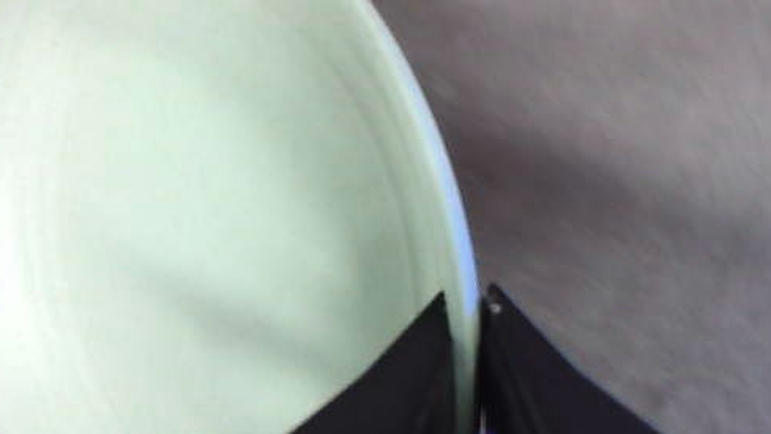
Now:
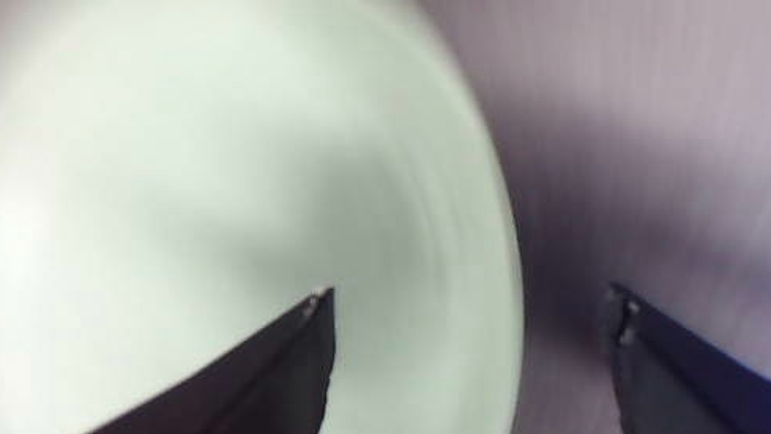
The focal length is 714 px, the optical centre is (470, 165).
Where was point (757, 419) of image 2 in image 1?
on the gripper
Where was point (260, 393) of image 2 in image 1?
on the gripper
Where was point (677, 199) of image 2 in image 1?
[763, 224]
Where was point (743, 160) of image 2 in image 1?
out of view
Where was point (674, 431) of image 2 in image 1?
on the gripper
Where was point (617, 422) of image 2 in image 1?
on the gripper
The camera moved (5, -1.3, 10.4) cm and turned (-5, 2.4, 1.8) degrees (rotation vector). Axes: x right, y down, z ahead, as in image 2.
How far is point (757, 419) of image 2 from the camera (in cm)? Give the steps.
In image 1: it moves with the camera, so can't triangulate
Estimated depth ≈ 7.8 cm
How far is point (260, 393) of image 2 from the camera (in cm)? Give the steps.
In image 1: it moves with the camera, so can't triangulate
Estimated depth ≈ 8.8 cm
